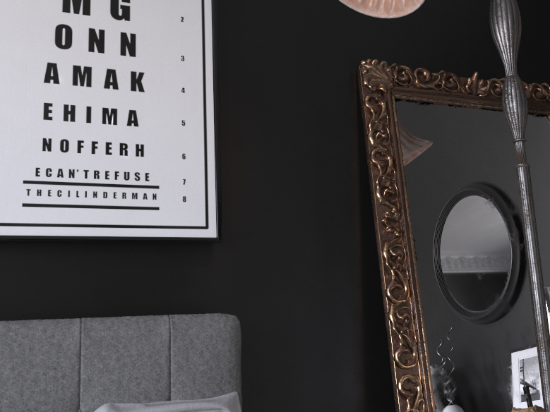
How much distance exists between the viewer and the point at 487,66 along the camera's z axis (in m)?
2.50

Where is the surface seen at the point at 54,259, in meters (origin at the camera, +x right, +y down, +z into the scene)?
(-0.63, 0.15, 1.82)

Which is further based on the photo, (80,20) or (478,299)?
(478,299)

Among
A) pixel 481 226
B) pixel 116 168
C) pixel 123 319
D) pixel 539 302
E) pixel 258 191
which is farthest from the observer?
pixel 481 226

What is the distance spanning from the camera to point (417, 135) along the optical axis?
226 centimetres

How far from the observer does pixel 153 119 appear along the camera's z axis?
6.39ft

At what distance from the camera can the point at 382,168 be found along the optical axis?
2165 millimetres

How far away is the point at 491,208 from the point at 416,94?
1.65 ft

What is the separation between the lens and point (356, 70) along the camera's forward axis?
229 centimetres

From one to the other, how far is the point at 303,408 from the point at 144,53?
122 centimetres

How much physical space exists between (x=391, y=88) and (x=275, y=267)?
79 cm

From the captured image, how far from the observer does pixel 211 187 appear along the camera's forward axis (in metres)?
1.96

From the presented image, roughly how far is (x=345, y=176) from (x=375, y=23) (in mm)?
630

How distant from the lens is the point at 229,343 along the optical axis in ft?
5.84

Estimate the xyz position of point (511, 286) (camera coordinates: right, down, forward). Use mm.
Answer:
(849, 288, 2208)

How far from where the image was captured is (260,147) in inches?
82.7

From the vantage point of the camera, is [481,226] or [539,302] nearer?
[539,302]

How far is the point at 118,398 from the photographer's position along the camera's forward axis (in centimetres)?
163

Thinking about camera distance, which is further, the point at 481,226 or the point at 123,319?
the point at 481,226

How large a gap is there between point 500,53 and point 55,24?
1.29 metres

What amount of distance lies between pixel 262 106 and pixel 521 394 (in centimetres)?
132

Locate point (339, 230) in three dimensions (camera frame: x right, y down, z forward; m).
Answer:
(0.22, 0.08, 2.13)

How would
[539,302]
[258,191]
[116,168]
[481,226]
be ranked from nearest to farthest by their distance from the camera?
[539,302] → [116,168] → [258,191] → [481,226]
